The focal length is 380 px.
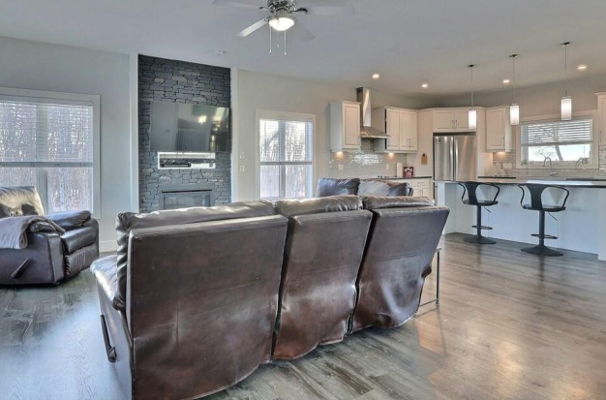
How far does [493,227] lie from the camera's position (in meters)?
6.15

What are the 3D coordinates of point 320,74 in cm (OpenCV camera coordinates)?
(29, -220, 645)

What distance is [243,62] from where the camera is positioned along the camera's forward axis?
219 inches

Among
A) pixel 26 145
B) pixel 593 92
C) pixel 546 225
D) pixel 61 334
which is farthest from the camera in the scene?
pixel 593 92

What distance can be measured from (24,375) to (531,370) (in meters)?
2.87

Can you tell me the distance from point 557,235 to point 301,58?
14.1ft

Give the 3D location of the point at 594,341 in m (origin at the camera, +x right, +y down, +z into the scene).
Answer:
(1.90, 0.91, 2.77)

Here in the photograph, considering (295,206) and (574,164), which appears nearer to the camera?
(295,206)

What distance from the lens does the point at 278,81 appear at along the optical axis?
655cm

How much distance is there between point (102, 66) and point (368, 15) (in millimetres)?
3486

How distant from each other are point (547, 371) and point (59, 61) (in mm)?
5617

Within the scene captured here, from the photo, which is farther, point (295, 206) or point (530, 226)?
point (530, 226)

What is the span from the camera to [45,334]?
8.29ft

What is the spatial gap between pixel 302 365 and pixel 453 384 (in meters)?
0.81

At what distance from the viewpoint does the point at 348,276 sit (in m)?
2.41

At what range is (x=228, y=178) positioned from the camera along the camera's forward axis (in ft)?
19.9

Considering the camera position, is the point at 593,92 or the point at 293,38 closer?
the point at 293,38

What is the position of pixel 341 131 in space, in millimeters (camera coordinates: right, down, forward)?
(696, -1324, 7156)

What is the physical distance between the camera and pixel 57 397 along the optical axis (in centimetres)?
187

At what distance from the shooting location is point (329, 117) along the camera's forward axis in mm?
7348

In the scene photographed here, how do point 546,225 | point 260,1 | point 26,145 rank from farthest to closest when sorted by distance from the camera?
point 546,225 > point 26,145 > point 260,1

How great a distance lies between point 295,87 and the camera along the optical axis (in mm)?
6817

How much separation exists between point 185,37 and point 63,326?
335cm
